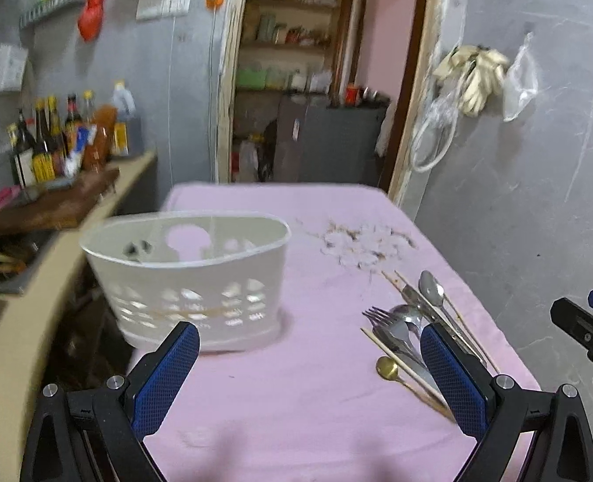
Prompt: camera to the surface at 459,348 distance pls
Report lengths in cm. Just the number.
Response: 7.8

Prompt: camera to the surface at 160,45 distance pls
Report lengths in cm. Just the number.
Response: 58.1

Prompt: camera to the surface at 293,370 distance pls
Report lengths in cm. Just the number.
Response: 25.5

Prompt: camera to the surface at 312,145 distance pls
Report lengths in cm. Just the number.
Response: 126.3

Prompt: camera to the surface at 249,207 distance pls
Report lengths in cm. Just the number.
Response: 51.4

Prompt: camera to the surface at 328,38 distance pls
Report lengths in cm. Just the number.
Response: 171.0

